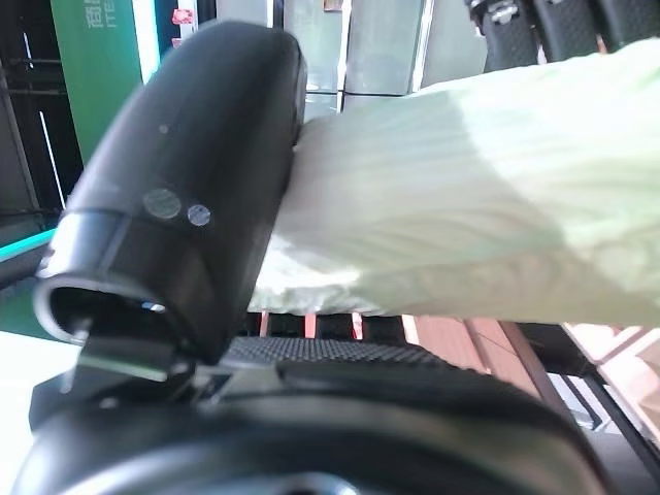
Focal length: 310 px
Q1. In this photo, does the surface at (x=107, y=310) lie less than 9.8 cm from the point the shot was taken from?
A1. yep

